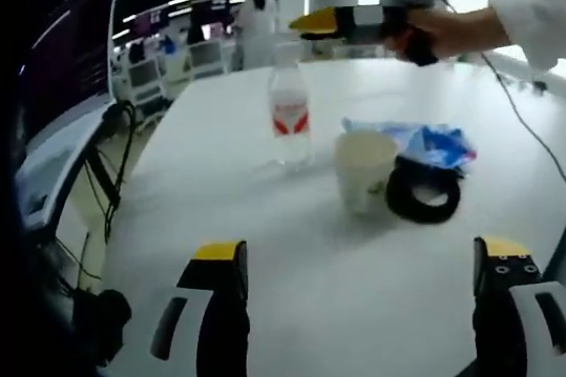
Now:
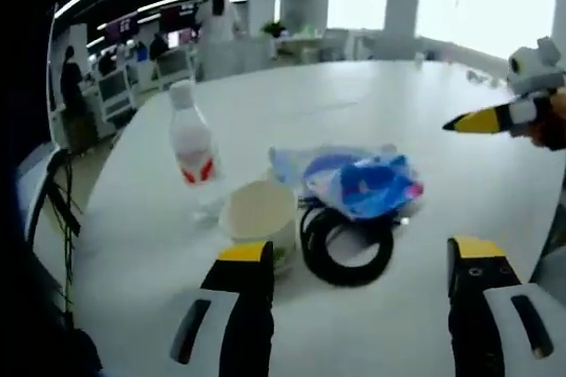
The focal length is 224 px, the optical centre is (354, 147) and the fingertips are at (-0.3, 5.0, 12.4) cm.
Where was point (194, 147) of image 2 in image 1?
[292, 102]
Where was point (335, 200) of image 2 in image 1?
[417, 151]
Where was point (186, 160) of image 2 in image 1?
[284, 111]
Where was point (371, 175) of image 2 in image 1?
[437, 140]
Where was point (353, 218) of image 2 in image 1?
[432, 166]
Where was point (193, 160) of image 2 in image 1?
[291, 112]
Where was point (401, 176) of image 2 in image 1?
[459, 144]
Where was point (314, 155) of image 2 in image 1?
[382, 126]
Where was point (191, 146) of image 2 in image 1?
[289, 100]
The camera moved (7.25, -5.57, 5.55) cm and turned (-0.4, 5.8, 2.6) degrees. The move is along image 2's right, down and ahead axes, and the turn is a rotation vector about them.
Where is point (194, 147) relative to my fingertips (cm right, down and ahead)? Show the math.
Same point in image 1: (292, 102)
Lens distortion: too large to triangulate
Depth ≈ 19.5 cm
Right of the camera ≈ -17.1 cm
Down from the camera ≈ 0.0 cm
Offset = (right, down, depth) - fingertips = (-17.1, 0.0, 19.5) - (-0.3, 5.0, 12.4) = (-16.8, -5.0, 7.1) cm
If I closed now, would that point be between the fingertips? no
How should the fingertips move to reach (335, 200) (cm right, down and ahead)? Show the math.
Same point in image 1: (417, 151)
Lens distortion: small
Corrected for the turn = (417, 151) rotated by (0.4, -5.8, -2.6) degrees = (393, 147)
Shift in x = 393 - 335 = 58 px
Pixels from centre = 393 - 354 = 39 px
Depth = (focal length · move right - pixels from centre · move ahead) / shift = (224 · 7.25 - 39 · 5.55) / 58 = (1624 - 216.45) / 58 = 1407.55 / 58 = 24.3 cm
Right of the camera = (x - centre x) · depth / focal length = (335 - 354) · 24.3 / 224 = -2.1 cm
Down from the camera = (y - centre y) · depth / focal length = (200 - 147) · 24.3 / 224 = 5.7 cm
Offset = (right, down, depth) - fingertips = (-2.1, 5.7, 24.3) - (-0.3, 5.0, 12.4) = (-1.8, 0.7, 11.9) cm
If I closed now, would that point be between the fingertips? no
